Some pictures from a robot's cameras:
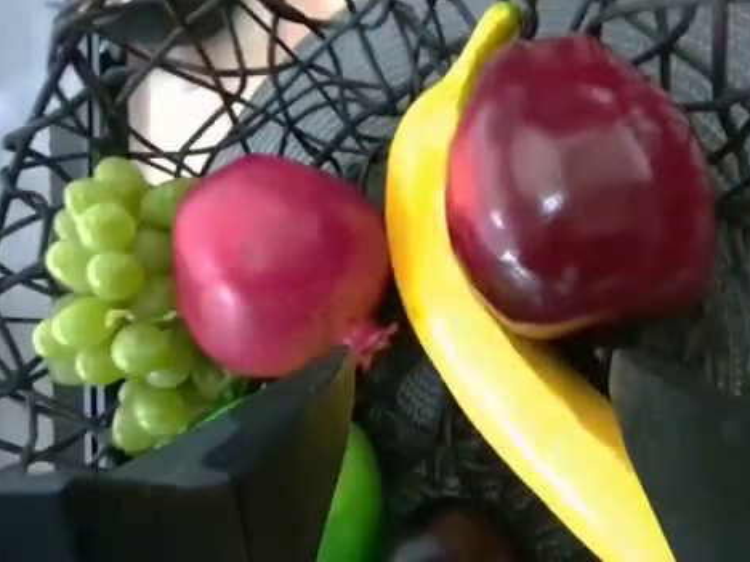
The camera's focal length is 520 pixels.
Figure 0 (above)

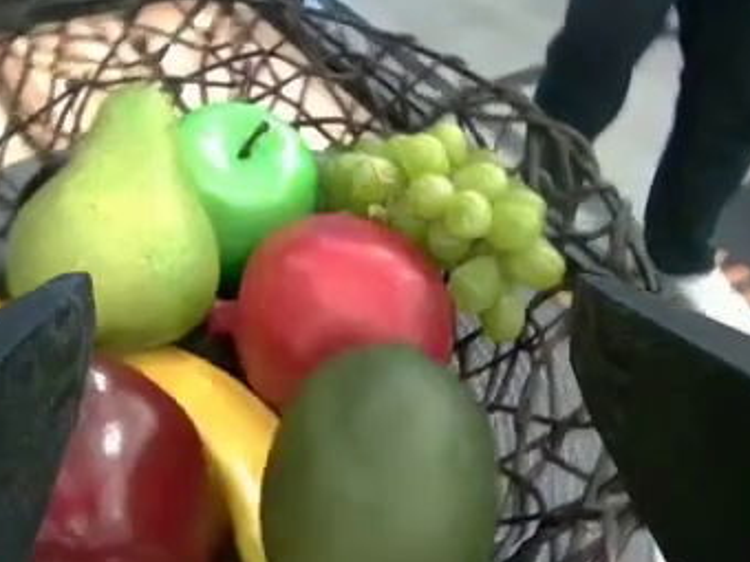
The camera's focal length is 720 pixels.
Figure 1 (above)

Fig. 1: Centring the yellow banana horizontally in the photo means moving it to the right.
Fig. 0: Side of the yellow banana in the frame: right.
